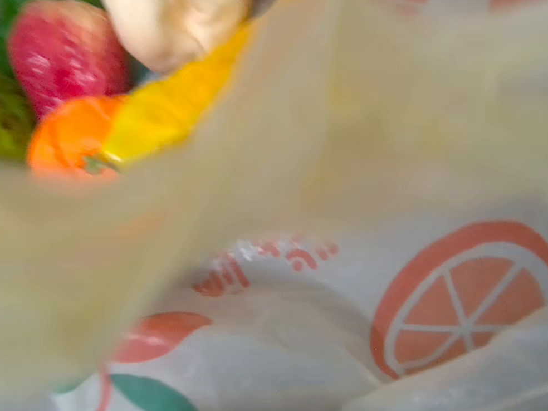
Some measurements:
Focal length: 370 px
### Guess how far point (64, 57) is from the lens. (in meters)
Looks like 0.172 metres.

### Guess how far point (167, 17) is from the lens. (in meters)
Looks like 0.163 metres.

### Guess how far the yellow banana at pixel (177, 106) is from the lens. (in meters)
Looks like 0.139 metres.

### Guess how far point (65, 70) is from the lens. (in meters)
Looks like 0.172 metres.

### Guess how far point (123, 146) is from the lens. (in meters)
Looks like 0.138 metres.

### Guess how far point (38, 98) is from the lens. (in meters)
Looks like 0.176 metres.

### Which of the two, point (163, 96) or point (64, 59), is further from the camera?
Point (64, 59) is the more distant one.

